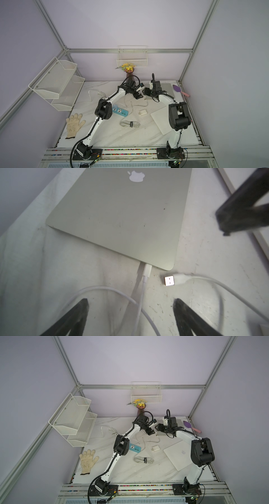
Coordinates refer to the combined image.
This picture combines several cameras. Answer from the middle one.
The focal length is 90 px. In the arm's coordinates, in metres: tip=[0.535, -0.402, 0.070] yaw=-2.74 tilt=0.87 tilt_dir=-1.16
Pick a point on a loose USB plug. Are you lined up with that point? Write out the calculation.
Loose USB plug: at (169, 283)
Where the gripper would land if it went straight down: (133, 301)
Offset right in the image ≈ 0.053 m
Offset up in the image ≈ 0.023 m
Image right, in the arm's axes = (cos(yaw), sin(yaw)) = (cos(-2.74), sin(-2.74)) = (-0.920, -0.391)
Image up, in the arm's axes = (-sin(yaw), cos(yaw)) = (0.391, -0.920)
Move = offset right × image right + offset up × image up = 0.053 × (-0.920, -0.391) + 0.023 × (0.391, -0.920) = (-0.040, -0.042) m
New position = tip + move = (0.535, -0.402) + (-0.040, -0.042) = (0.495, -0.444) m
Distance to move = √((-0.040)² + (-0.042)²) = 0.058 m
Lined up (within 0.02 m)? 0.058 ≥ 0.02, so no
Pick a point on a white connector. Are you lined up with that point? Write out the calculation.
White connector: at (148, 270)
Where the gripper would land if it went straight down: (133, 301)
Offset right in the image ≈ 0.021 m
Offset up in the image ≈ 0.040 m
Image right, in the arm's axes = (cos(yaw), sin(yaw)) = (cos(-2.74), sin(-2.74)) = (-0.920, -0.391)
Image up, in the arm's axes = (-sin(yaw), cos(yaw)) = (0.391, -0.920)
Move = offset right × image right + offset up × image up = 0.021 × (-0.920, -0.391) + 0.040 × (0.391, -0.920) = (-0.004, -0.045) m
New position = tip + move = (0.535, -0.402) + (-0.004, -0.045) = (0.531, -0.447) m
Distance to move = √((-0.004)² + (-0.045)²) = 0.045 m
Lined up (within 0.02 m)? 0.045 ≥ 0.02, so no
